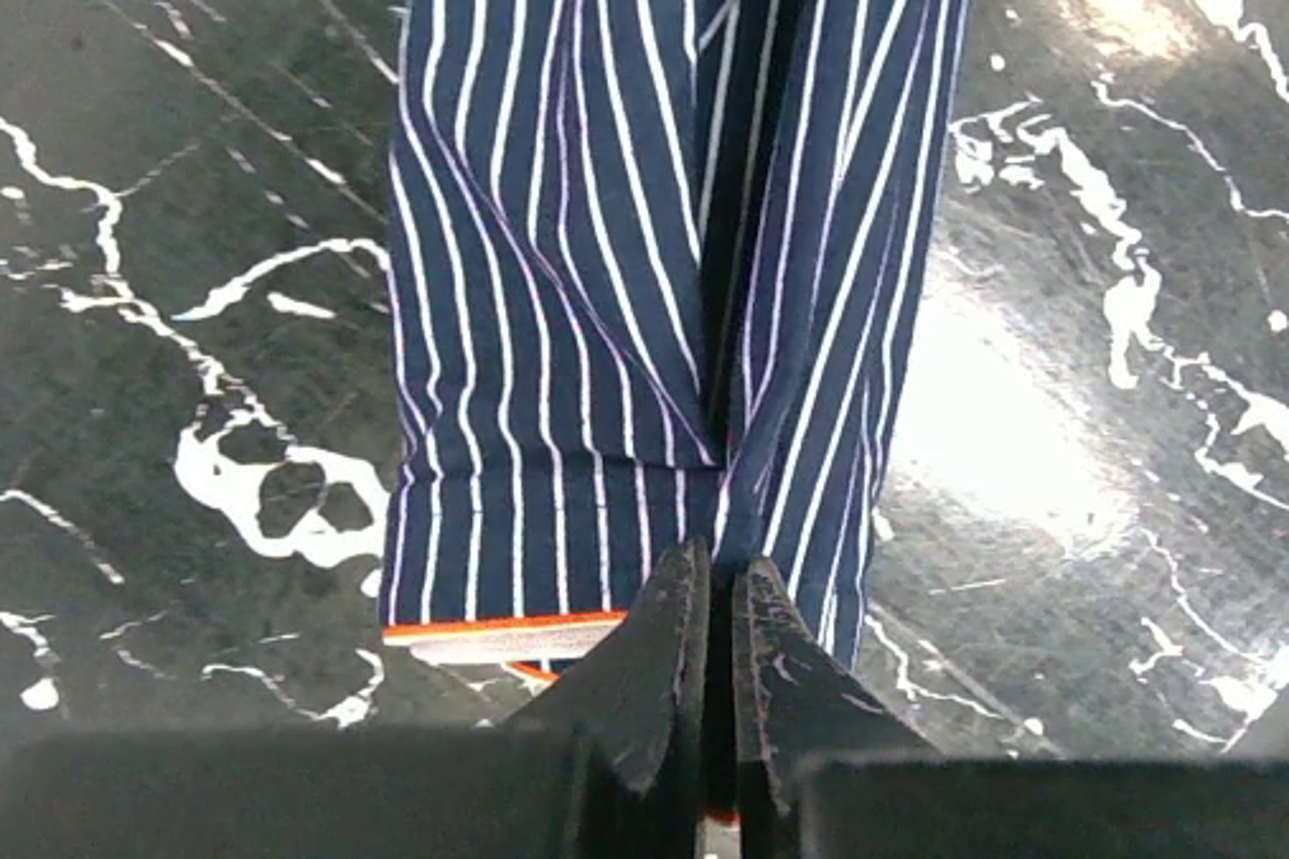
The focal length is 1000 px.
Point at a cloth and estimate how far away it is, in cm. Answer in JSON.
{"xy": [680, 41], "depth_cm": 13.3}
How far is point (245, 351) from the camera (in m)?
0.18
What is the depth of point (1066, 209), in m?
0.18
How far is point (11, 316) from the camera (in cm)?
17.6
